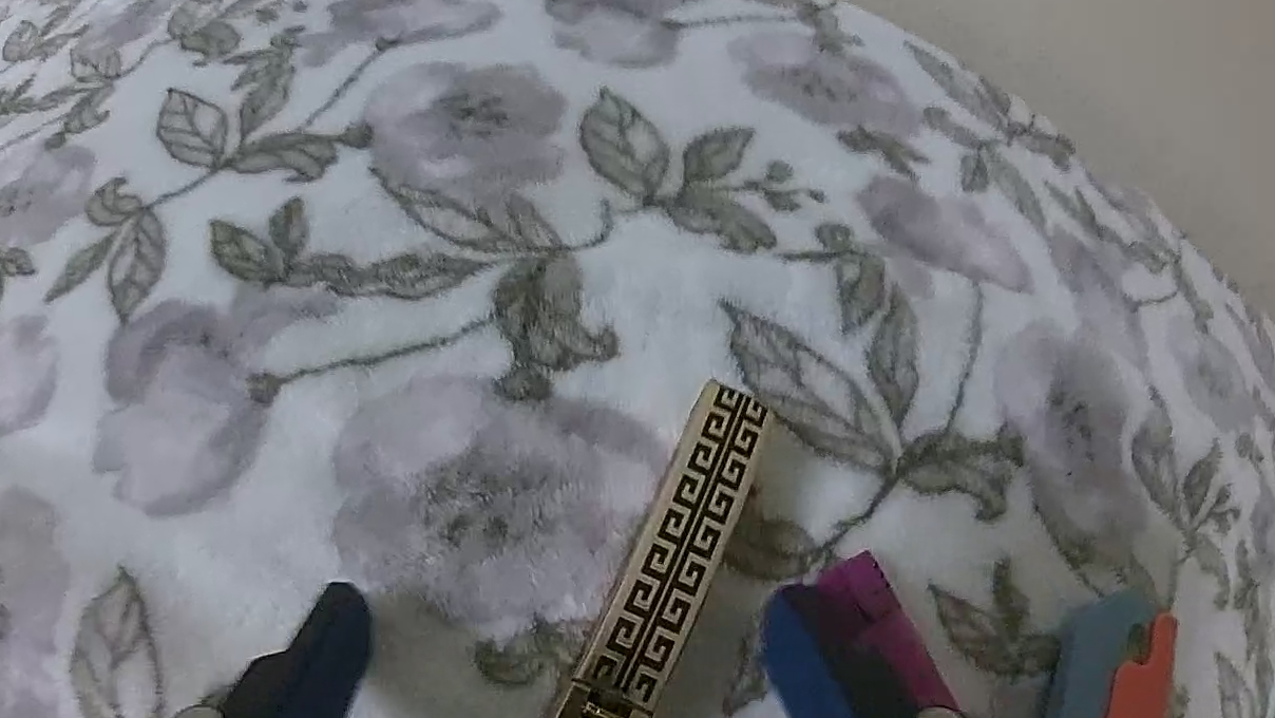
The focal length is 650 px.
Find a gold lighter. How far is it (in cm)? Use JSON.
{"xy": [608, 702], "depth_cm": 9.9}
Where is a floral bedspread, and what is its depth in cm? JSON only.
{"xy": [291, 240], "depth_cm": 15.6}
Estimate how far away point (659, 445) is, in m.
0.139
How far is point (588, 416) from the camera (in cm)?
14.1
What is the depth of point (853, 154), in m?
0.186
